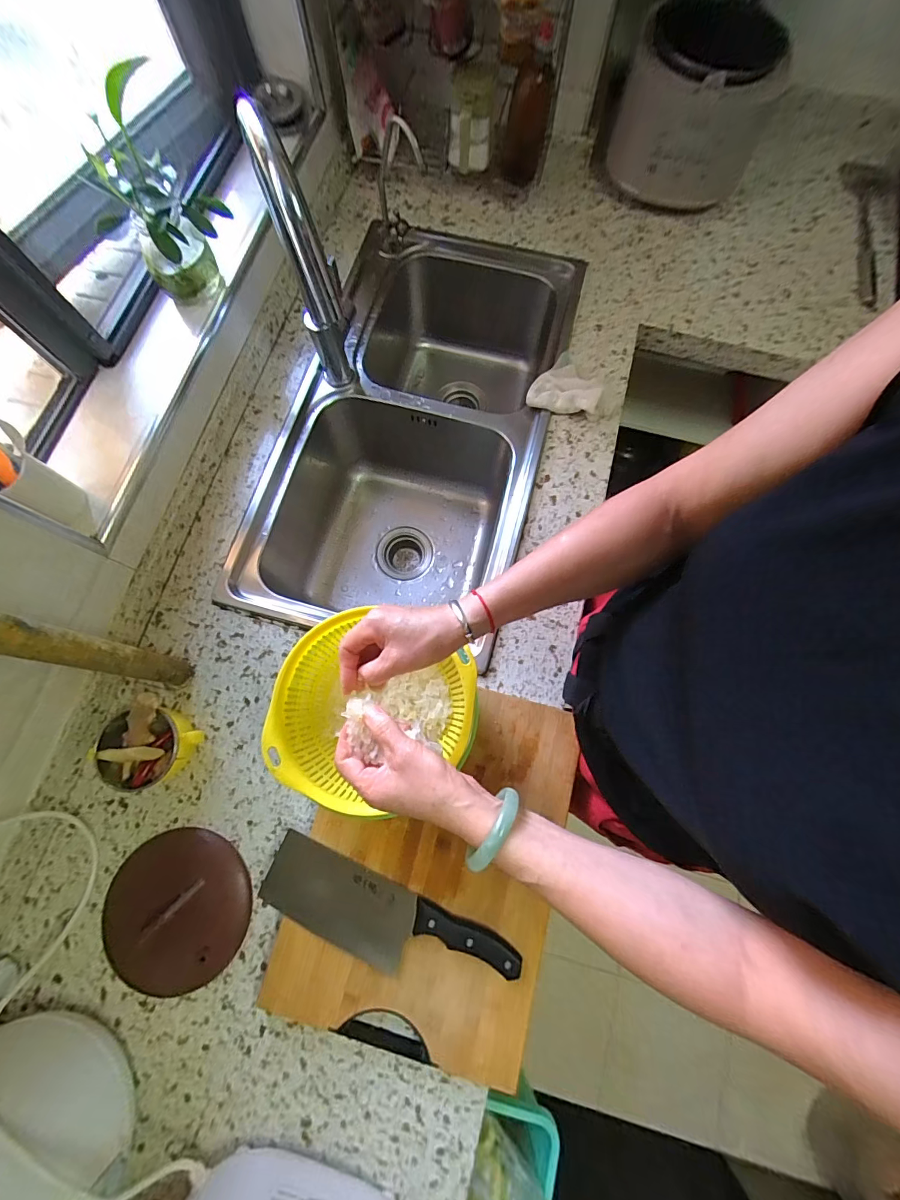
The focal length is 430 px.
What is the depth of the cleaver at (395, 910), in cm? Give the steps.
Edges: (273, 855), (517, 980)
True span ≈ 30.9 cm
Span in pixels = sqrt((517 - 273)^2 + (980 - 855)^2) = 274 px
Distance from the camera = focal length * true span / span in pixels = 430 * 30.9 / 274 = 48.5 cm
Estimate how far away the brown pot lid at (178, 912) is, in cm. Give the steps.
Edges: (178, 827), (177, 997)
True span ≈ 19.5 cm
Span in pixels = sqrt((178 - 177)^2 + (997 - 827)^2) = 170 px
Distance from the camera = focal length * true span / span in pixels = 430 * 19.5 / 170 = 49.3 cm
